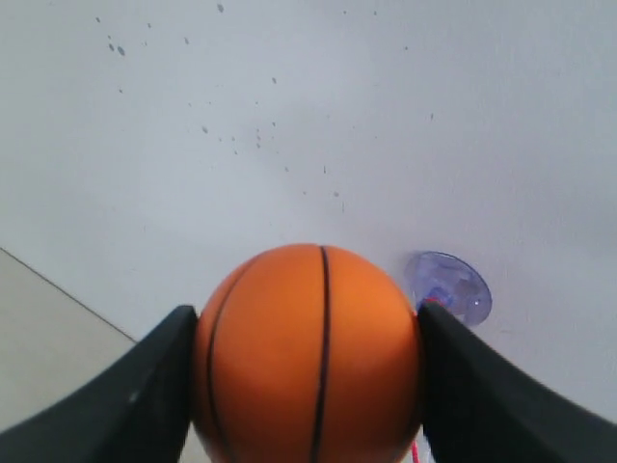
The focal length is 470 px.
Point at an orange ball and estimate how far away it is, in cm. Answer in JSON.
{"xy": [307, 359], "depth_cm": 9.0}
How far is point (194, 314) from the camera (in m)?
0.112
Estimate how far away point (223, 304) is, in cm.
10.3
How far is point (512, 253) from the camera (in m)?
0.188
